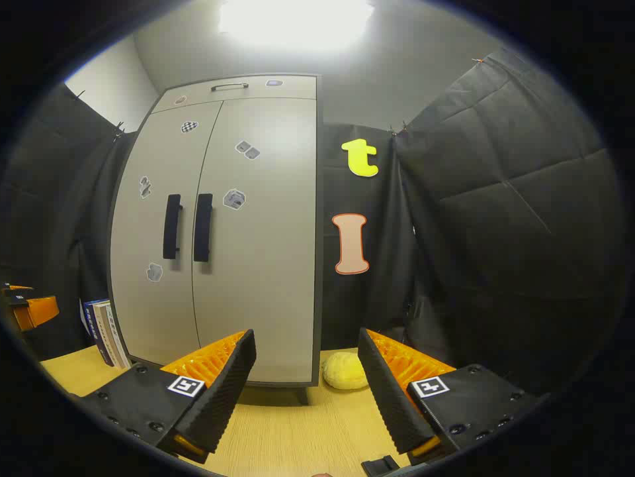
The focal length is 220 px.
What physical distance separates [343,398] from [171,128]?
108.8 cm

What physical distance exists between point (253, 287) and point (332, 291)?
0.672m

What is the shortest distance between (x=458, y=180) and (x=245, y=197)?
750 mm

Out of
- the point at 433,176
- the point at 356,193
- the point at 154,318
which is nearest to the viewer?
the point at 154,318

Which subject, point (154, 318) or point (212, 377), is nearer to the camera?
point (212, 377)

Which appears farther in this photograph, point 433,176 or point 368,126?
point 368,126

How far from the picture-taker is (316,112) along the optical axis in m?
0.443

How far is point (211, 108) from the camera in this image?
41.5 centimetres

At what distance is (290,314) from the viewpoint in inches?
15.40

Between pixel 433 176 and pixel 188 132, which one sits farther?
pixel 433 176

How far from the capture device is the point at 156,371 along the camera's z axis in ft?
0.191

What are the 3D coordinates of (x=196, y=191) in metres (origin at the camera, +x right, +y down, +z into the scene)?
(-0.257, -0.115, 0.390)

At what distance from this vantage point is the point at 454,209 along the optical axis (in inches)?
27.30

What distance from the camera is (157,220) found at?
1.223 ft

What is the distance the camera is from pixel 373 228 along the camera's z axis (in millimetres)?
1051

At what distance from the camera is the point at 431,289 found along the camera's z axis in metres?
0.836

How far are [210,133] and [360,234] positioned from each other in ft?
2.734

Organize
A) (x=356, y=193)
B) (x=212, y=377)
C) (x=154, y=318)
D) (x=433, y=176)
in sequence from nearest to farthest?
1. (x=212, y=377)
2. (x=154, y=318)
3. (x=433, y=176)
4. (x=356, y=193)

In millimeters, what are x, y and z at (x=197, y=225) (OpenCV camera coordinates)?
(-226, -29, 354)

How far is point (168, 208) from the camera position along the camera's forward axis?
34.4 cm

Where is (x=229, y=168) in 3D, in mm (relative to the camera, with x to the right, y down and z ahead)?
(-187, -171, 404)

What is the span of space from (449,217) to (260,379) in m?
0.874

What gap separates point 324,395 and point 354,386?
11.2cm
